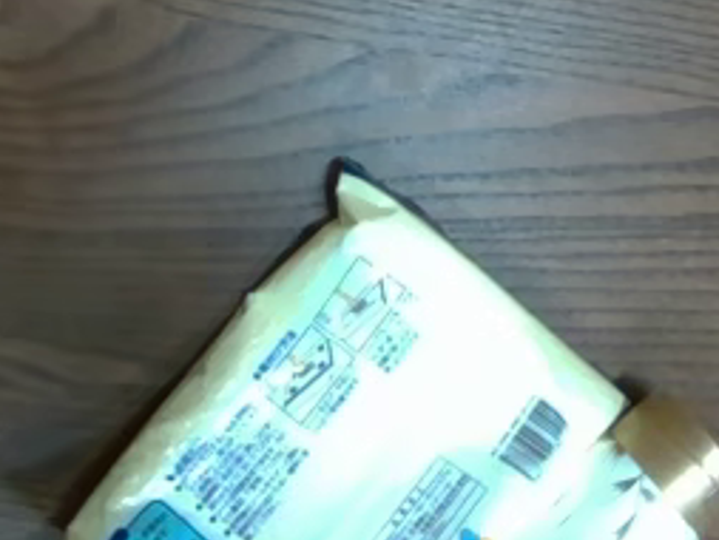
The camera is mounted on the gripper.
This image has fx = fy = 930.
Query: How much distance separates the camera from the surface at 186,21? [centimetres] No need to be exact. Return JSON.
Result: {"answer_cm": 32}
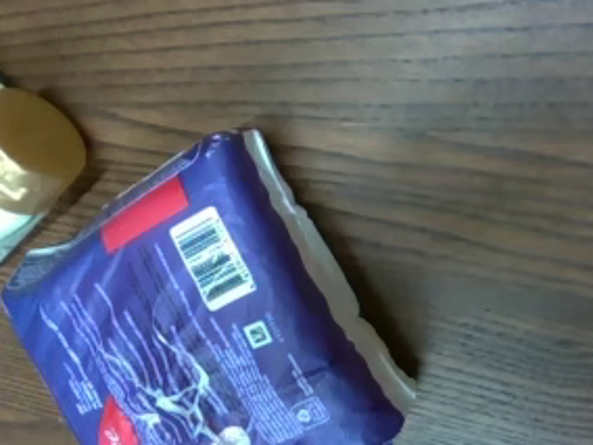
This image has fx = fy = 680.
Query: How much distance separates the camera from the surface at 351,126? [centimetres] No need to be exact. Return JSON.
Result: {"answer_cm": 27}
